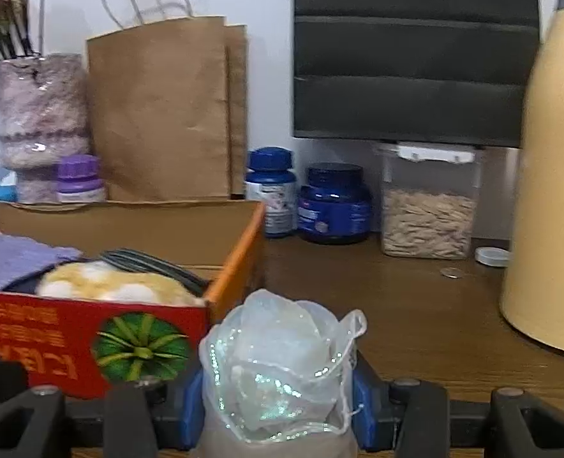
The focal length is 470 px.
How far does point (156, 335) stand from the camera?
0.23 metres

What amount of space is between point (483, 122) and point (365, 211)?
0.17 meters

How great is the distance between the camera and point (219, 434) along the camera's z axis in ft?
0.34

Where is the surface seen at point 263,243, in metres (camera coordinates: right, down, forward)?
(-0.016, 0.013, 0.397)

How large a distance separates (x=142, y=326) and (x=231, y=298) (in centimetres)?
6.1

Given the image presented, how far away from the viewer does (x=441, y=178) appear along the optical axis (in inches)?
18.31

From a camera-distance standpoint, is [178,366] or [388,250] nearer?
[178,366]

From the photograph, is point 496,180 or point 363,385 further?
point 496,180

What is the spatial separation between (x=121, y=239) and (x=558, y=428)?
445 mm

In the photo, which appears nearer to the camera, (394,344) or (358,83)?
(394,344)

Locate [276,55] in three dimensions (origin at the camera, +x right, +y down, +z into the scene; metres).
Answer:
(-0.006, -0.216, 0.565)

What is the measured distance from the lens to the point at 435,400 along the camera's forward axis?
0.09m

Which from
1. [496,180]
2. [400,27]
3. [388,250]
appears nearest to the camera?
[400,27]

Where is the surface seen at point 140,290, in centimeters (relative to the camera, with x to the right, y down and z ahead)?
(-7.5, 3.2, 24.3)

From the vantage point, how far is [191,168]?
54.2cm

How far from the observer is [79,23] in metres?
0.60

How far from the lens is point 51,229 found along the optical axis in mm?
467

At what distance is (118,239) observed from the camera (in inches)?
18.19

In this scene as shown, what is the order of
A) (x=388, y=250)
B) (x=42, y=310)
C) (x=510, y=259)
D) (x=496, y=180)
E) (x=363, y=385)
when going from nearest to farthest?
1. (x=363, y=385)
2. (x=42, y=310)
3. (x=510, y=259)
4. (x=388, y=250)
5. (x=496, y=180)

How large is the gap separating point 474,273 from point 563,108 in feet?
0.71

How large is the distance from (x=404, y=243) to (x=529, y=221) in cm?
18.2

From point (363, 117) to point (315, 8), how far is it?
0.12 metres

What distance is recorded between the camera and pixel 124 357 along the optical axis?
9.38 inches
